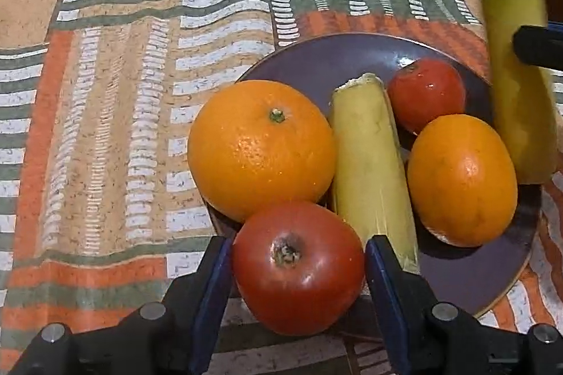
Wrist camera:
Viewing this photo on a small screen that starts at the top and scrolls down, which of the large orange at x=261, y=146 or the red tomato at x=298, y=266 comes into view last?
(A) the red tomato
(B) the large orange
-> (A) the red tomato
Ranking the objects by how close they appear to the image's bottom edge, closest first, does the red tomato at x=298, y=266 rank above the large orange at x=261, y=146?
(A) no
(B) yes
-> (B) yes
